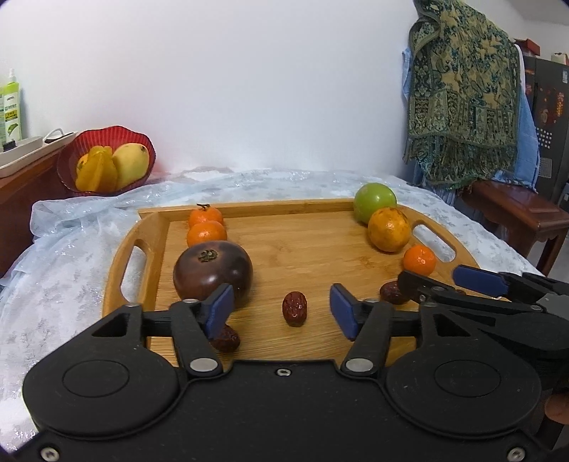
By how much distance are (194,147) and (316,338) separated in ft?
1.837

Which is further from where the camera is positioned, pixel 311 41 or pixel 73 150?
pixel 311 41

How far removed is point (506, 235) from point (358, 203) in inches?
21.48

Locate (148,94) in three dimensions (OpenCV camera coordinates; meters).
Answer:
(-0.320, -0.307, 0.518)

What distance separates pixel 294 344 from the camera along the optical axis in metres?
0.182

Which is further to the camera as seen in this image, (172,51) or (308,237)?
(172,51)

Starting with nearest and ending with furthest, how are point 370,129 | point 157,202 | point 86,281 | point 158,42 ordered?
point 86,281
point 157,202
point 158,42
point 370,129

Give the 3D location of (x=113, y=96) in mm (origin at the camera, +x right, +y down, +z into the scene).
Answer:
(-411, -309, 491)

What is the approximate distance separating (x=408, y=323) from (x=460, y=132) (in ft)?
2.612

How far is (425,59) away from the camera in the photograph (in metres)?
0.585

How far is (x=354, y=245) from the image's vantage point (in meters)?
0.303

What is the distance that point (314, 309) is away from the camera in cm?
21.5

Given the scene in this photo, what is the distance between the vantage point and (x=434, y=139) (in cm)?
59.7

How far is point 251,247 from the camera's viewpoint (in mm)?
286

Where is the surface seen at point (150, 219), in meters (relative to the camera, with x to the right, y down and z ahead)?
(-0.154, -0.005, 0.283)

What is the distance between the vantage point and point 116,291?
17.0 centimetres

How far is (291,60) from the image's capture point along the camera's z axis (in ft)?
1.857

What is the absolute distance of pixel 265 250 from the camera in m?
0.284

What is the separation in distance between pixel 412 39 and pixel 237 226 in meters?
0.733

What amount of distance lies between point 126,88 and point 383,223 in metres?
0.622

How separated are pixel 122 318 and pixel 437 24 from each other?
0.909 m

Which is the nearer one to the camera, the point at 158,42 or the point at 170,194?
the point at 170,194

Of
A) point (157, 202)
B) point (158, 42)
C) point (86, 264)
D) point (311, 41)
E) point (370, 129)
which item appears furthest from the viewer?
point (370, 129)
